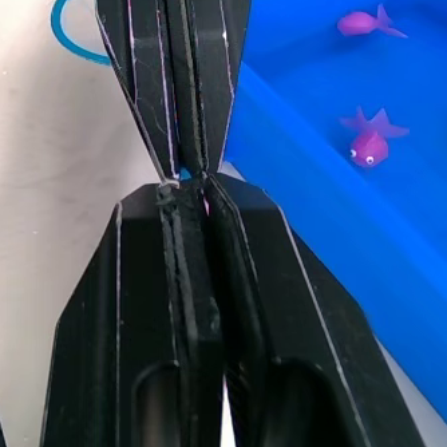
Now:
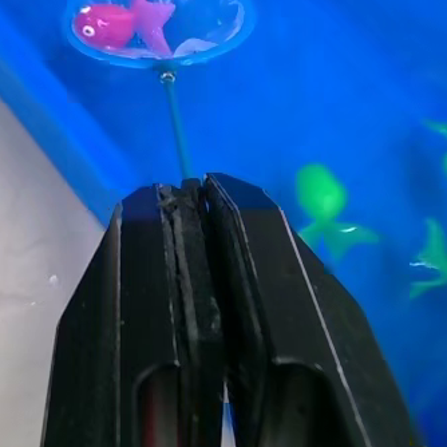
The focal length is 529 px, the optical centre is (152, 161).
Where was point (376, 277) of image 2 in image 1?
out of view
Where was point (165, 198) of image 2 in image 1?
on the gripper
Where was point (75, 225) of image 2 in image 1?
hidden
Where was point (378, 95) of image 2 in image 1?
out of view
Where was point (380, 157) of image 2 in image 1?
out of view
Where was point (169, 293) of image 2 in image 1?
on the gripper
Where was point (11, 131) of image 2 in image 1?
hidden
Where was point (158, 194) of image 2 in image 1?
on the gripper
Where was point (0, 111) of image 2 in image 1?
hidden
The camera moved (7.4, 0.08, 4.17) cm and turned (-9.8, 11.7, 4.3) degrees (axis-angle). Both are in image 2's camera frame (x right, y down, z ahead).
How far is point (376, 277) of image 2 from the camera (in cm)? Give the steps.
Match in image 1: out of view, so can't triangulate
Depth ≈ 20.3 cm
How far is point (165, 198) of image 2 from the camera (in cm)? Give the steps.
Match in image 1: it moves with the camera, so can't triangulate
Depth ≈ 8.1 cm
